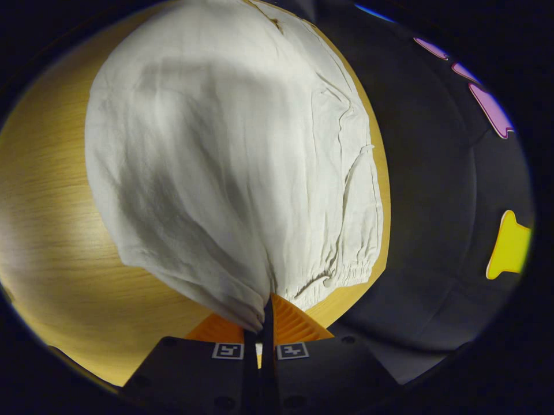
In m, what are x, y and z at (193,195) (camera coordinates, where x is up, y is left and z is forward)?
(0.009, 0.049, 0.102)

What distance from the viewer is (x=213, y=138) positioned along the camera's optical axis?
11.1 centimetres

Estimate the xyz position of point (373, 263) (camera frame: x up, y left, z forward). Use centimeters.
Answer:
(-9.4, -14.9, 24.3)

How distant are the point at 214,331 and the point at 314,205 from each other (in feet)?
0.48

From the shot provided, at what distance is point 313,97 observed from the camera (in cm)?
18.7

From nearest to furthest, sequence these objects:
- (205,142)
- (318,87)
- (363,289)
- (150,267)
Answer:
1. (150,267)
2. (205,142)
3. (318,87)
4. (363,289)

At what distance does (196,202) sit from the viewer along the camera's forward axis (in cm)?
10.3

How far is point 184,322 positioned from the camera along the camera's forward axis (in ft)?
0.32

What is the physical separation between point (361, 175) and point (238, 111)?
0.684ft

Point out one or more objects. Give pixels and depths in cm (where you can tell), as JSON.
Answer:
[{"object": "wooden tabletop", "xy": [48, 231]}, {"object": "white trousers", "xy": [232, 161], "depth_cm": 12.1}]

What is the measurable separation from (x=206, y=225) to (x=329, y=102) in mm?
233

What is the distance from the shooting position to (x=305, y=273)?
163 mm

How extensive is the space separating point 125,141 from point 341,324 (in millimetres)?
614

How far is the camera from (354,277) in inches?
8.41

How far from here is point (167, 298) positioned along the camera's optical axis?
92 mm

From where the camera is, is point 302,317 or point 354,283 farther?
point 354,283

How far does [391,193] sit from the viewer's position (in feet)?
1.38

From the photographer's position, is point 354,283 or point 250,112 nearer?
point 250,112
